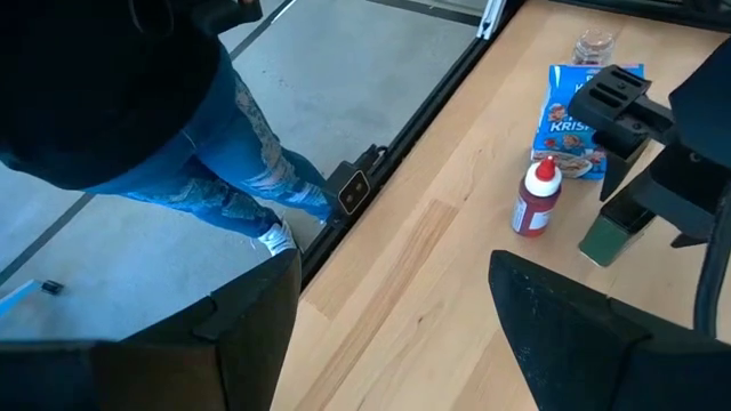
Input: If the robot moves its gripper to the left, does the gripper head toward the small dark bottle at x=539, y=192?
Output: No
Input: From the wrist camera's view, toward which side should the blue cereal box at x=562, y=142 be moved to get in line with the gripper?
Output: Left
